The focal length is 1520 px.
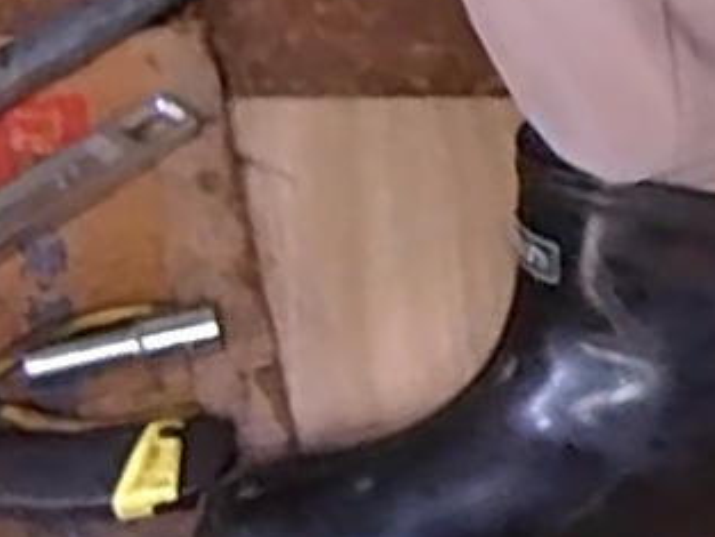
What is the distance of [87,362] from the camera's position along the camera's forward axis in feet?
2.071

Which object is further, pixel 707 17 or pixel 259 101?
pixel 259 101

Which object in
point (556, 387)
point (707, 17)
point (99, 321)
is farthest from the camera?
point (99, 321)

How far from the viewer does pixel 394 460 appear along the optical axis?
0.523 m

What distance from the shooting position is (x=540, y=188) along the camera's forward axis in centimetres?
50.6

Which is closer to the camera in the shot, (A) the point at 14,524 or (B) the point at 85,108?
(A) the point at 14,524

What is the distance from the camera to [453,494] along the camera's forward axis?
0.517m

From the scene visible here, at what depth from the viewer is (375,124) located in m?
0.759

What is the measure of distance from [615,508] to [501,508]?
0.042 m

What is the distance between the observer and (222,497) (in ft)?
1.770

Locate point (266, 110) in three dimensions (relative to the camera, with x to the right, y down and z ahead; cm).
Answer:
(-4.6, -8.0, 77.3)

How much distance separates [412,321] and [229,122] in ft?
0.535

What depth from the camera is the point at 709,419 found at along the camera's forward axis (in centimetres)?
51.8

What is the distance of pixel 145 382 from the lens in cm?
63.4

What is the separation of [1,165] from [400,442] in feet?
0.935

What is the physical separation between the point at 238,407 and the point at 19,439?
0.287 ft

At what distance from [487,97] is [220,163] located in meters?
0.141

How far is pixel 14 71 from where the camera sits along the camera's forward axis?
2.382 feet

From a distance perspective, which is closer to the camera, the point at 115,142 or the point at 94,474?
the point at 94,474

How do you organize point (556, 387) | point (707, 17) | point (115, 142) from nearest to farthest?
point (707, 17), point (556, 387), point (115, 142)

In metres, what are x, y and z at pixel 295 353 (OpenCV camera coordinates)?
(-0.027, 0.037, 0.666)

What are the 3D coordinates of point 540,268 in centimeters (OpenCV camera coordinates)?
(6.1, 0.0, 50.4)

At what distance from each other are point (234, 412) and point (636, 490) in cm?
18.0
